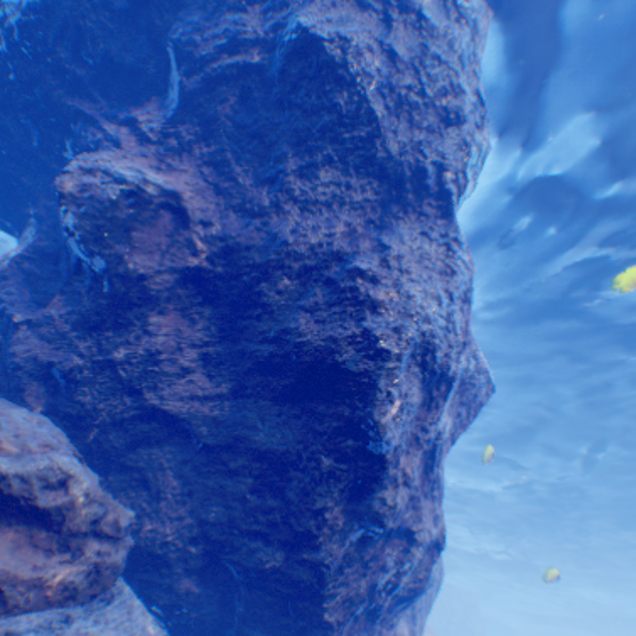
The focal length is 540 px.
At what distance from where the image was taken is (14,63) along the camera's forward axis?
655cm

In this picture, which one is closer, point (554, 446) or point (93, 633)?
point (93, 633)

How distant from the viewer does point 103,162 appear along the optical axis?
19.3 feet

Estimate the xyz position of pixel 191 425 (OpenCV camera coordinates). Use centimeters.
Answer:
(-145, 125, 604)

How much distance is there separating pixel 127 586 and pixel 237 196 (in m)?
4.34

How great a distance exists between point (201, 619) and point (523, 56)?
926 centimetres

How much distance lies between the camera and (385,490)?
561 cm

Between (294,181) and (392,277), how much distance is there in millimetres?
1557

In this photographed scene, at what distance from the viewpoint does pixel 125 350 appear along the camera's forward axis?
234 inches

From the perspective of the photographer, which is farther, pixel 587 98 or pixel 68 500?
pixel 587 98

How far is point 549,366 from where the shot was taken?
588 inches

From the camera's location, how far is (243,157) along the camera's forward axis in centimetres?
636

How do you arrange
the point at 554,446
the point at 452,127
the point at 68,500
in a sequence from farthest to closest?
the point at 554,446
the point at 452,127
the point at 68,500

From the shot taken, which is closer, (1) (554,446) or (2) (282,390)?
(2) (282,390)

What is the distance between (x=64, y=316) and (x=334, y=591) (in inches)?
169

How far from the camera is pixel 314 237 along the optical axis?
5976mm

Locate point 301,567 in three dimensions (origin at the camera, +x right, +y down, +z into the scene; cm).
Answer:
(-19, 277, 574)

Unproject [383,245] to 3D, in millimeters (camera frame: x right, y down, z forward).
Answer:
(718, -770, 6053)

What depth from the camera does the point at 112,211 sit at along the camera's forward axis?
5.67 metres

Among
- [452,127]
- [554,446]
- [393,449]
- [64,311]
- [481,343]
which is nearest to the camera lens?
[393,449]

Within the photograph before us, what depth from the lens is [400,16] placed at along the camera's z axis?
6388 millimetres

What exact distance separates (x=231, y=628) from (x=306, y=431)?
2821mm

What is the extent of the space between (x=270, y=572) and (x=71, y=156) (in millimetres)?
5744
